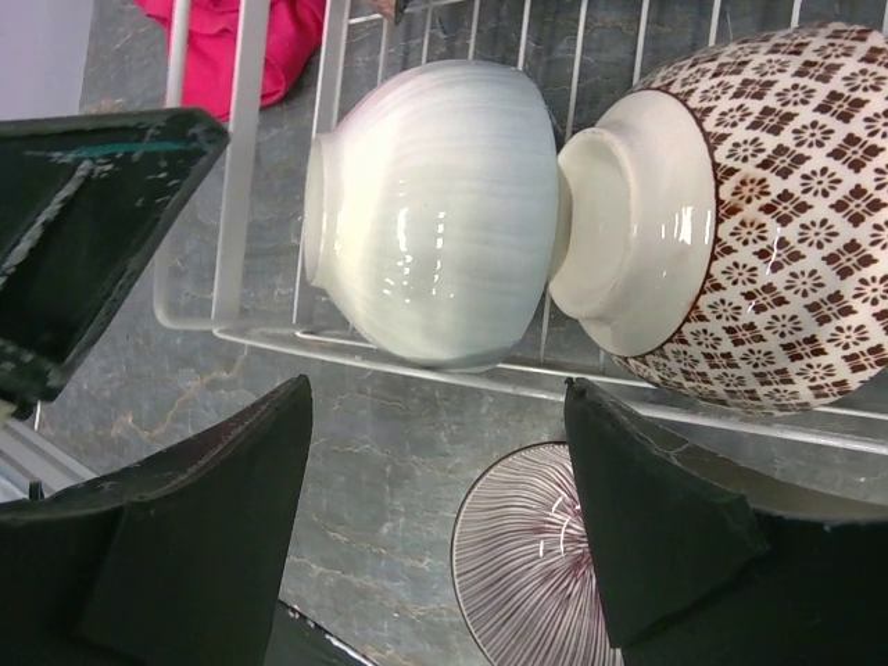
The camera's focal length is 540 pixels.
[INFO] the brown-patterned bowl at (754, 311) lateral offset: 74 mm to the right
[INFO] depth reading for the brown-patterned bowl at (754, 311): 125 mm
